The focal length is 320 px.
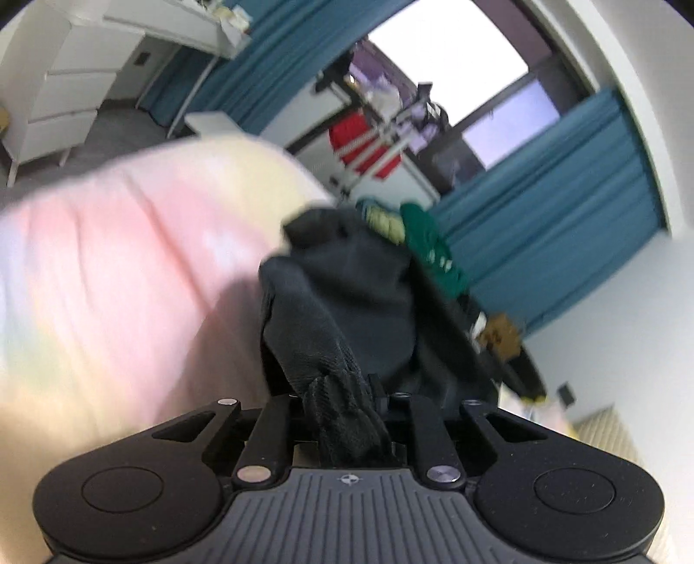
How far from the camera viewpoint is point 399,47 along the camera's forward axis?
1.609 m

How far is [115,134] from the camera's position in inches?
50.35

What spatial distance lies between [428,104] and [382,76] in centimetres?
80.3

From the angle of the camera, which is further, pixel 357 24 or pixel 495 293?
pixel 495 293

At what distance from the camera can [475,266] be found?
202.2 centimetres

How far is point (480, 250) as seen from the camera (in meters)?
1.965

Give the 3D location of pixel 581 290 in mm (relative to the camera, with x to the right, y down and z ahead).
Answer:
(1744, -83, 1962)

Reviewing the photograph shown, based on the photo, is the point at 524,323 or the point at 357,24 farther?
the point at 524,323

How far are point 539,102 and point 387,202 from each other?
1.358 meters

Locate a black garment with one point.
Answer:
(347, 295)

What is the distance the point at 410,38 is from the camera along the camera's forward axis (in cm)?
157.1

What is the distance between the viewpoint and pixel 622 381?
4.734ft

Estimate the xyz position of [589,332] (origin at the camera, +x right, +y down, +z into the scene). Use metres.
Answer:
(1.718, 0.222, 1.837)

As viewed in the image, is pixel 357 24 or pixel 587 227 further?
pixel 587 227

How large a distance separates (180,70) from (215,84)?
0.975 ft

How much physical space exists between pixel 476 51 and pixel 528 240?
1338mm

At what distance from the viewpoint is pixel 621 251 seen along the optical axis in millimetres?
1745

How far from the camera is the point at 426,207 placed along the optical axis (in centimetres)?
198.4
